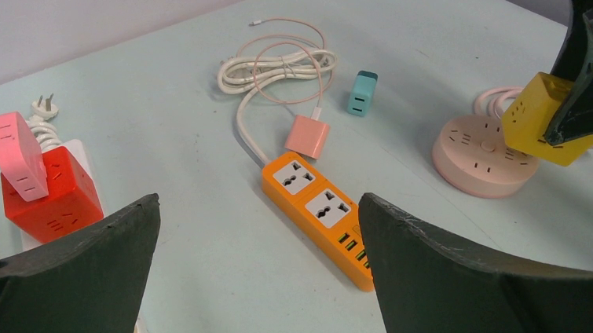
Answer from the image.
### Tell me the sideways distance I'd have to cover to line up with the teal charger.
137 mm to the right, approximately.

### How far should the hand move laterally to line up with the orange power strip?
For the orange power strip: 52 mm to the right.

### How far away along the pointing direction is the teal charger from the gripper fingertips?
Roughly 280 mm ahead of the tips.

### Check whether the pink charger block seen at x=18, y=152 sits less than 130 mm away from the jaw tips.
Nope

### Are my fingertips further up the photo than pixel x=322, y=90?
Nope.

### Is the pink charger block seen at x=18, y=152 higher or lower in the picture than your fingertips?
In the picture, the pink charger block seen at x=18, y=152 appears higher than the fingertips.

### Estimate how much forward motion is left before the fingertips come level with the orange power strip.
About 105 mm, forward only.

